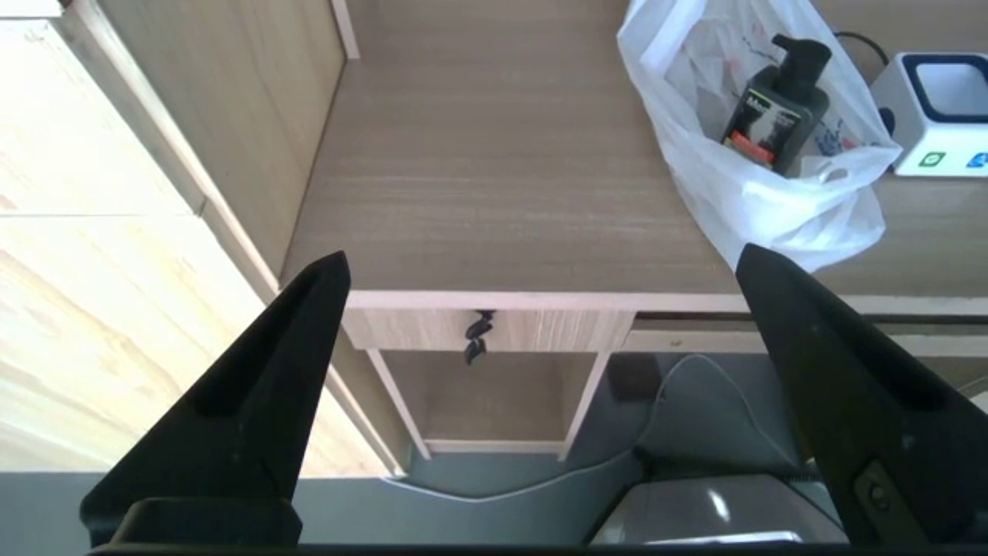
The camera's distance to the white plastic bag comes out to 578 mm.
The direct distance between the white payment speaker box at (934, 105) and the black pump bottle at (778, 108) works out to 184 mm.
